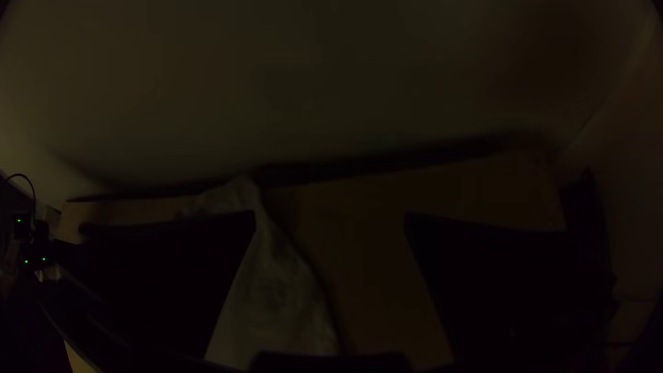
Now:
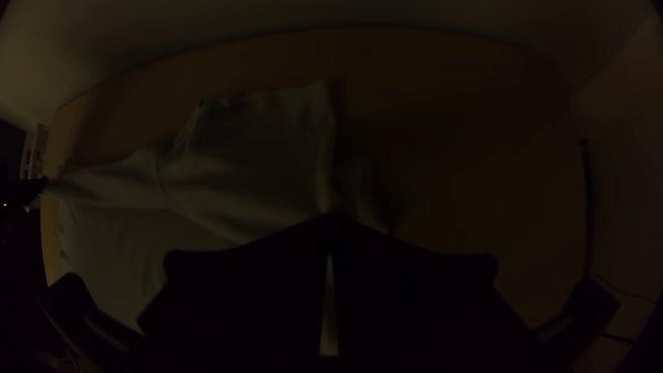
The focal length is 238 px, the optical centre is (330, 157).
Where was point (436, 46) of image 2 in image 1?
[414, 187]
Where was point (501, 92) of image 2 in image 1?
[482, 221]
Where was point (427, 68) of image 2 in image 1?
[403, 217]
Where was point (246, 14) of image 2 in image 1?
[226, 161]
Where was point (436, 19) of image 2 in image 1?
[416, 141]
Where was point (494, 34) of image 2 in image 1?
[480, 135]
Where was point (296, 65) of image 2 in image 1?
[278, 227]
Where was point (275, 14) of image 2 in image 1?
[253, 161]
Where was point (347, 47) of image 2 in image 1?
[324, 205]
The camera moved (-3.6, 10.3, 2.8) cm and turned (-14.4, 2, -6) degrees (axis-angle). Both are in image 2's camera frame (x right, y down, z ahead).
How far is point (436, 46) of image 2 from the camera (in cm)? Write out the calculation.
Same point in image 1: (414, 187)
Lens distortion: too large to triangulate
Depth by eye ≈ 22.6 cm
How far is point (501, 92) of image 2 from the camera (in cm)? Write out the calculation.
Same point in image 1: (482, 221)
Lens distortion: too large to triangulate
Depth by eye ≈ 20.7 cm
